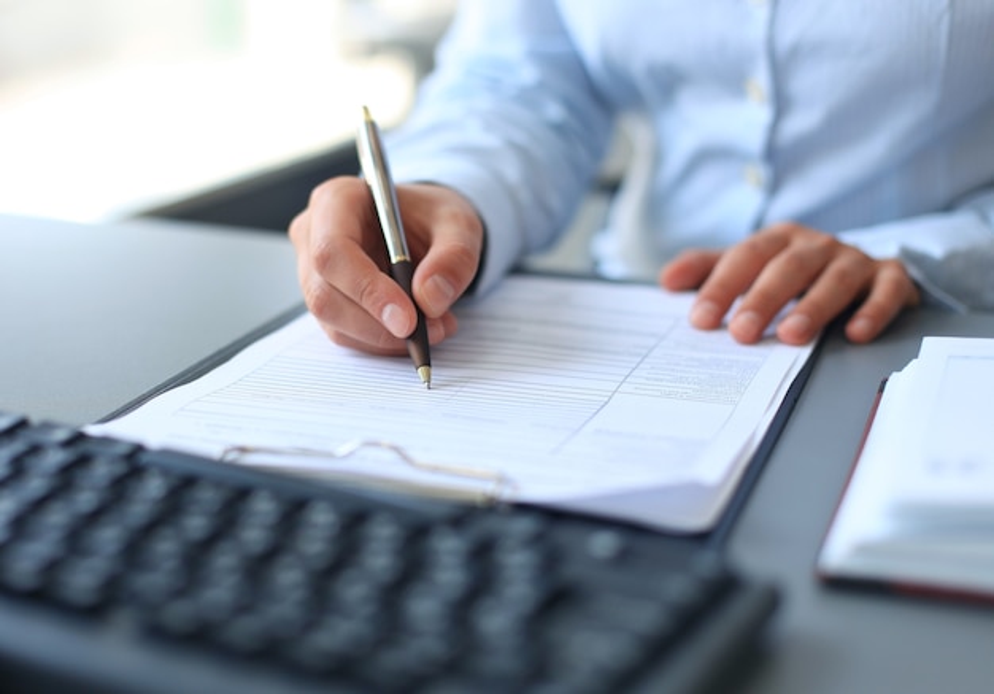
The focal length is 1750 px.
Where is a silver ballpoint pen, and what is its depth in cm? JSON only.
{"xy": [391, 231], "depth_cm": 73.2}
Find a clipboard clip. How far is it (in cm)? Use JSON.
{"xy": [377, 480], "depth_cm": 59.4}
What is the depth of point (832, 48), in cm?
89.9
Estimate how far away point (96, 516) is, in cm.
54.3
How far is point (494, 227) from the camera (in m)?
0.81
